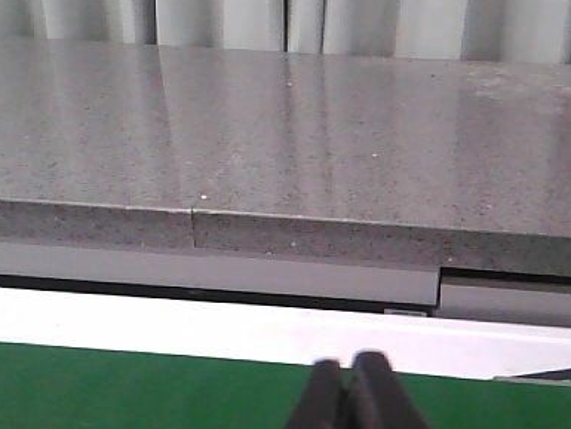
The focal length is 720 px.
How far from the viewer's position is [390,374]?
10.4 centimetres

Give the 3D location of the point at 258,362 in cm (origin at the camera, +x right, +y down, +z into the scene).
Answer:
(-1.7, 9.7, 48.1)

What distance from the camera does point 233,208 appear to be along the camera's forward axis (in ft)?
2.08

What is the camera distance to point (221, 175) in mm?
699

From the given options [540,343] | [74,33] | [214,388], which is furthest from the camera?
[74,33]

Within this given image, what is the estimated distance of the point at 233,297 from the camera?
0.68 metres

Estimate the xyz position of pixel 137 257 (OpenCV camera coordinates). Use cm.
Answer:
(-13.4, 3.9, 67.9)

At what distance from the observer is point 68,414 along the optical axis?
451 mm

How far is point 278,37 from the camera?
1.09 meters

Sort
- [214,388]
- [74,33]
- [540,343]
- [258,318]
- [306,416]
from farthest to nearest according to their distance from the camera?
[74,33] → [258,318] → [540,343] → [214,388] → [306,416]

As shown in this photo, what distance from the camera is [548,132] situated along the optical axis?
2.600 feet

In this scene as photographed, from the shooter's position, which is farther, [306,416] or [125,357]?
[125,357]

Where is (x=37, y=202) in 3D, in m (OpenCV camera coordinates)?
(-0.214, -0.010, 0.658)

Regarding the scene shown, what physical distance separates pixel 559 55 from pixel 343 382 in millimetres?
1035

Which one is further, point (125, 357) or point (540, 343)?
point (540, 343)

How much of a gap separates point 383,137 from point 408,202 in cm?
16.3

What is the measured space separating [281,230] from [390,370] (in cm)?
51.8

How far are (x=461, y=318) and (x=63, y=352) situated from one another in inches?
13.09

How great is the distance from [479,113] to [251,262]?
0.36 metres

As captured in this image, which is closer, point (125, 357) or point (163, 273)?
point (125, 357)

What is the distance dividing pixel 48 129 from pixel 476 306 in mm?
494

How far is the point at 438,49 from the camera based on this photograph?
40.86 inches

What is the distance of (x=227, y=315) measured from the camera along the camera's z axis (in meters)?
0.66
